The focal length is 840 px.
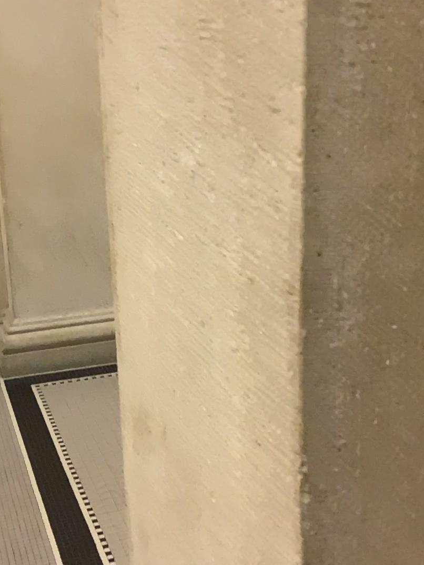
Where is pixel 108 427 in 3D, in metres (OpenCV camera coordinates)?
(-0.44, 0.62, 3.56)

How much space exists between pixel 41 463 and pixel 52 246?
1266mm

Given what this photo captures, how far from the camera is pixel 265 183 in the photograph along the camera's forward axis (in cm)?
55

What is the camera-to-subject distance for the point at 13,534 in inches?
110

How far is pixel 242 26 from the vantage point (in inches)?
22.2

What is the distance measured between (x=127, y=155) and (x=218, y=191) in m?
0.26

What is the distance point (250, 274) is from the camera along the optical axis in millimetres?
606

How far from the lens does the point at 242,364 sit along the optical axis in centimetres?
65

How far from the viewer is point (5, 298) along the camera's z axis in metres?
4.24

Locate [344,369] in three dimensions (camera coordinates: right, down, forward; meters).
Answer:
(0.09, 0.06, 0.56)

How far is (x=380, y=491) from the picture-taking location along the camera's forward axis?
60 cm

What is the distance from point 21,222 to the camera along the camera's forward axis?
412cm

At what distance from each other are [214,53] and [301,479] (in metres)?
0.31

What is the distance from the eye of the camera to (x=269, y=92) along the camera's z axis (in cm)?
53

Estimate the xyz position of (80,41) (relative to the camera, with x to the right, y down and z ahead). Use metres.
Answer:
(-0.62, -1.14, 3.92)

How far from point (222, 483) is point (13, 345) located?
3731 mm
